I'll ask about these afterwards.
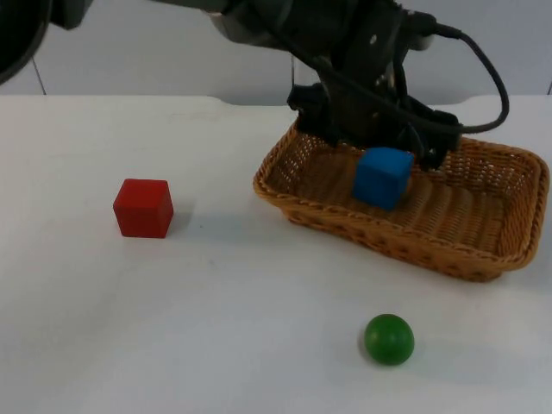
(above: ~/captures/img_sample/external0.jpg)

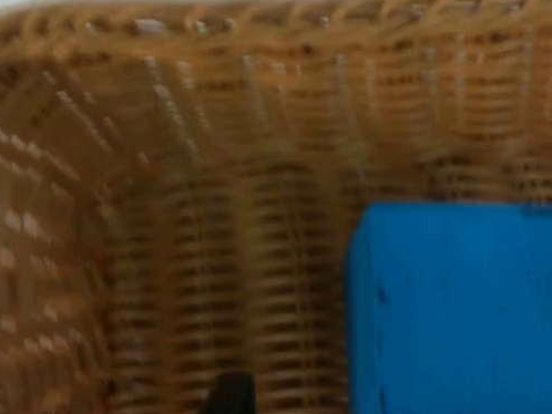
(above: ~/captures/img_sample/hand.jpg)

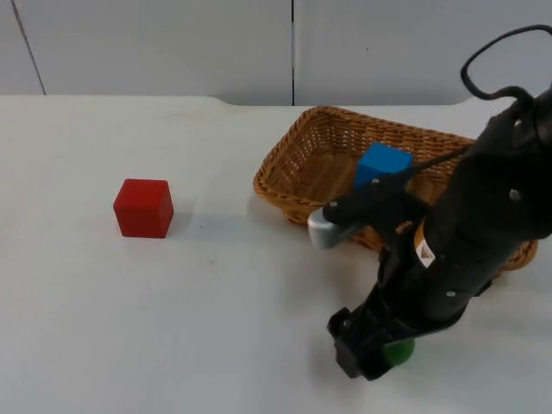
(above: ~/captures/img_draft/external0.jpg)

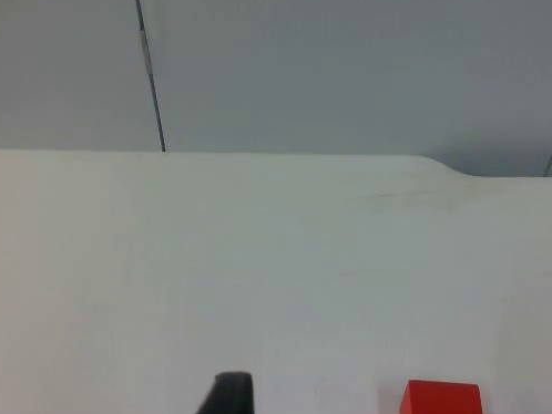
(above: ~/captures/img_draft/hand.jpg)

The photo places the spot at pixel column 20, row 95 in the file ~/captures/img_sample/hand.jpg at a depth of 18.3 centimetres.
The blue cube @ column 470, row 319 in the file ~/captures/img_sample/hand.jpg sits 14.4 centimetres from the camera.
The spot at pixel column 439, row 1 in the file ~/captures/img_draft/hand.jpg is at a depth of 57.5 centimetres.
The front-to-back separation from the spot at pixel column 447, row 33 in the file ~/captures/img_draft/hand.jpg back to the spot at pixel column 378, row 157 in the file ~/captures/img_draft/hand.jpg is 11.2 centimetres.
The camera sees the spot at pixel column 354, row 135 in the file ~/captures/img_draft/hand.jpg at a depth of 69.3 centimetres.
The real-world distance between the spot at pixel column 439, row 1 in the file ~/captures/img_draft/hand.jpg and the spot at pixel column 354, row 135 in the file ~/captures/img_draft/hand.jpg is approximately 16.3 centimetres.
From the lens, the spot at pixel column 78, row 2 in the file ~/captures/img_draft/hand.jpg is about 57.2 centimetres away.
